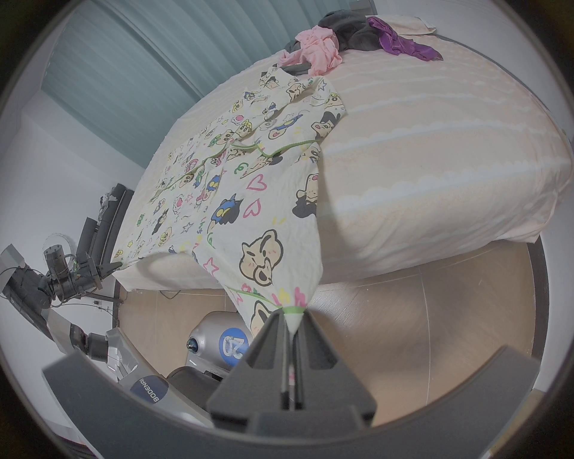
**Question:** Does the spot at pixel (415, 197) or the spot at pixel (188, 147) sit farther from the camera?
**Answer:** spot at pixel (188, 147)

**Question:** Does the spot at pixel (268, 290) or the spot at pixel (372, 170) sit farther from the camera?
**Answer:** spot at pixel (372, 170)

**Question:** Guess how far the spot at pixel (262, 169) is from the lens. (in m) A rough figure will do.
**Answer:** 0.17

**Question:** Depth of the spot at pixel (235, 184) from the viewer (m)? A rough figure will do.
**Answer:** 0.18

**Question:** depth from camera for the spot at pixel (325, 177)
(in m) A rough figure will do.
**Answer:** 0.16

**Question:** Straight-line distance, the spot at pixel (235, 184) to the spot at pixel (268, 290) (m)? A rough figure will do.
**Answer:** 0.14

